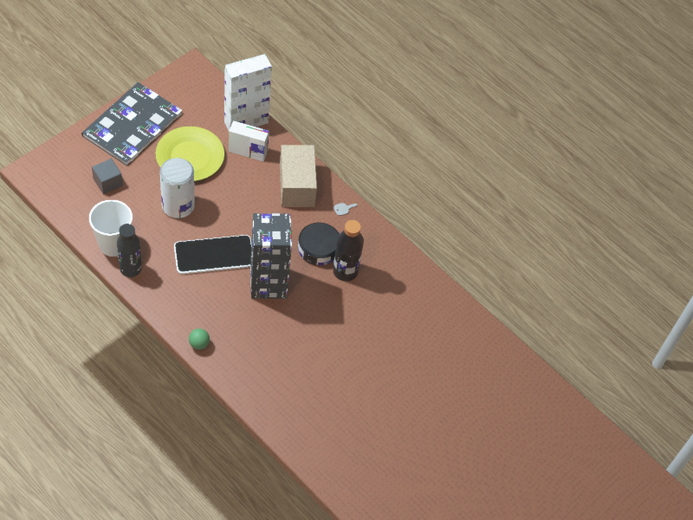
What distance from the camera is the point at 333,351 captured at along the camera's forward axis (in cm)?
246.4

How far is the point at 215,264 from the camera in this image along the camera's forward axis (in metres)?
2.535

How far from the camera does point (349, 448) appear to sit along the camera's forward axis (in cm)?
235.8

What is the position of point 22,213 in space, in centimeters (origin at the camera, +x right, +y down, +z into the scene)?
(-86.6, -12.4, 344.9)

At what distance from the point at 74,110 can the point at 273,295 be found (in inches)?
54.99

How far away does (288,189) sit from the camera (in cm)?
258.0

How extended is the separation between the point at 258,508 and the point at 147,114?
0.984 metres

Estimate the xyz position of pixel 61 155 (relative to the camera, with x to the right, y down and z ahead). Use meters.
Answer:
(-0.588, -0.215, 2.653)

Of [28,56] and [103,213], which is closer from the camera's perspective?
[103,213]

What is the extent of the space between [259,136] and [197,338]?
46.9cm

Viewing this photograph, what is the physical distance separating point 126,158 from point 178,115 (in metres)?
0.162

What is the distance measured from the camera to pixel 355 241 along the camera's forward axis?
8.029ft

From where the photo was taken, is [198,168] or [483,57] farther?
[483,57]

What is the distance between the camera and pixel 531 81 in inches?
151.93

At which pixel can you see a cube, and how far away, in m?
(106, 176), 2.581 m

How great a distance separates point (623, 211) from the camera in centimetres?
363.1

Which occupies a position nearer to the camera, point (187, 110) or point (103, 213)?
point (103, 213)

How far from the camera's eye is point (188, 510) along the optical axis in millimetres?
3045

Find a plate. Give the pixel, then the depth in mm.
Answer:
(192,150), 2685 mm
